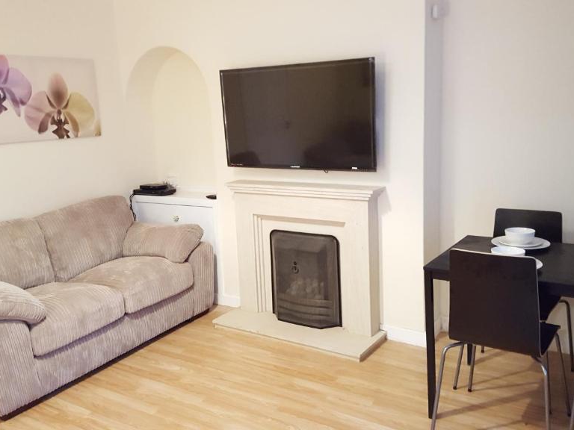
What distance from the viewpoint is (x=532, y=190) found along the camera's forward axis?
3345 millimetres

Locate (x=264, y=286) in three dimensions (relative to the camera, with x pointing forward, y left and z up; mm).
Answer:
(4079, 163, -524)

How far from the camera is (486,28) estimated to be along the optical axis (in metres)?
3.31

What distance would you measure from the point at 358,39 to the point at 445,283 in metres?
1.70

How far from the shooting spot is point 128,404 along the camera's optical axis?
303cm

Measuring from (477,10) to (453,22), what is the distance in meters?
0.15

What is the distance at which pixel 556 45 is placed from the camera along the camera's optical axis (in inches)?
124

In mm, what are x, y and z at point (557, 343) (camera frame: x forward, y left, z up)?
(2766, -1329, -629)

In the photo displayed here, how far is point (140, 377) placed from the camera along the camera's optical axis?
3333mm

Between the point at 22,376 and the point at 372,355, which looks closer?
the point at 22,376

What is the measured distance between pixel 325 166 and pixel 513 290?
5.22ft

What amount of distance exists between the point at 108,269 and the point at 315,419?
1.82 meters

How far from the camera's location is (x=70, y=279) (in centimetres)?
381

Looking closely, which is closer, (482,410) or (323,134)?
(482,410)

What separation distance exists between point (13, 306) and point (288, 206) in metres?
1.79

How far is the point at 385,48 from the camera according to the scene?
3.33 metres

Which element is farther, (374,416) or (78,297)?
(78,297)

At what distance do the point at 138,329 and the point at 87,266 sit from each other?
0.67 m

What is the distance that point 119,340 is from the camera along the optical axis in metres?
3.50

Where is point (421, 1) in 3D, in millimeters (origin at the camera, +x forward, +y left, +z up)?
(3159, -760, 1209)

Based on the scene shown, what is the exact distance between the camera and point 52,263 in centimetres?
377
